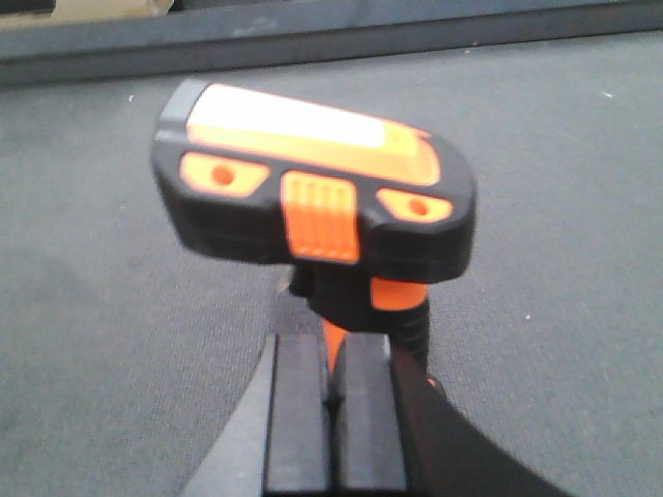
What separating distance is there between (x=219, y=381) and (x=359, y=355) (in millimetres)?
224

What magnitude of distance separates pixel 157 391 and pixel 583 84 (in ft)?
1.759

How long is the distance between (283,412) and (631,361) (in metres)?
0.273

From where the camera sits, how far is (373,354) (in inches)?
4.14

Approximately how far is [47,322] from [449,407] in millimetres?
344

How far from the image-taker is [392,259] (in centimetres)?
15.5

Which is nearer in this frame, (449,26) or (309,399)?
(309,399)

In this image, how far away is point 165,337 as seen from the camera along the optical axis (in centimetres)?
33.7

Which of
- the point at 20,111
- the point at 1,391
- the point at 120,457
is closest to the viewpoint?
the point at 120,457

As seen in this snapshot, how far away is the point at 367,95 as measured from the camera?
59.8 centimetres

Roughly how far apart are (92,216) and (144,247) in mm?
76

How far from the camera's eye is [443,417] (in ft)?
0.279

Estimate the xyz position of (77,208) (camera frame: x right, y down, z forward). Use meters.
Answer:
(-0.228, -0.022, 0.463)

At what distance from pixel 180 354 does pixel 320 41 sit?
1.618 feet

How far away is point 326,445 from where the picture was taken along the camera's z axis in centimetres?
8.0

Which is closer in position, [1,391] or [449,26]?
[1,391]

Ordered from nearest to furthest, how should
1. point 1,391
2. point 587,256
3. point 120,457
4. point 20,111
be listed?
1. point 120,457
2. point 1,391
3. point 587,256
4. point 20,111

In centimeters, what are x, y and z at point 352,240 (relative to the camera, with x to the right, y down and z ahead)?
(0.7, 0.2, 15.3)

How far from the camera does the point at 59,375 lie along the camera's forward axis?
319mm

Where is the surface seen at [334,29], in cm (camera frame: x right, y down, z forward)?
(0.5, -26.7, 66.9)

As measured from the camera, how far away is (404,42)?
2.241 ft

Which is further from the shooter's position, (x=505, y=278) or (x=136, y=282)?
(x=136, y=282)

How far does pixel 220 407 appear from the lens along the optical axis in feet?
0.959
